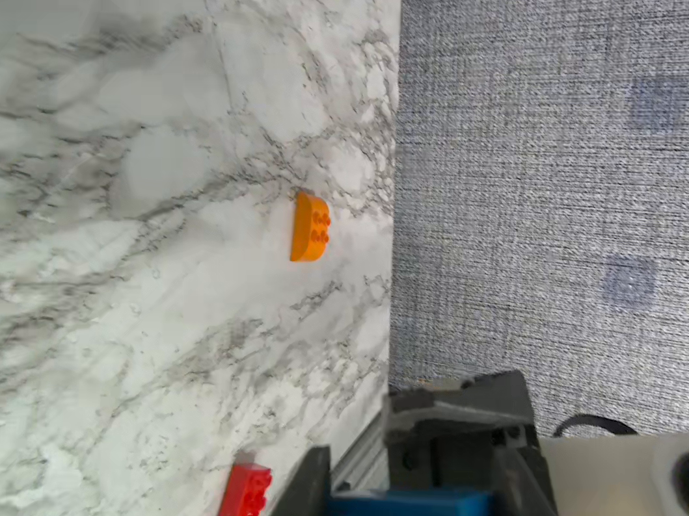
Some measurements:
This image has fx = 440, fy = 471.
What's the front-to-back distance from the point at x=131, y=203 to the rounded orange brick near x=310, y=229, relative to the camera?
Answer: ~5.5 inches
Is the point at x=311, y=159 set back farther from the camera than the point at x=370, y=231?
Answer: no
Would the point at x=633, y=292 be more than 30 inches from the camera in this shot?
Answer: no
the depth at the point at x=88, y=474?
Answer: ~10.9 inches
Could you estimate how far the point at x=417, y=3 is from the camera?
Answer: ~24.0 inches
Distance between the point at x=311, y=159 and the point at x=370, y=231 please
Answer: ~6.7 inches
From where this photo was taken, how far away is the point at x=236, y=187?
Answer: ~13.6 inches
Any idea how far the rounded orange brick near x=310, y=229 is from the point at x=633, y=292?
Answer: ~17.7 inches
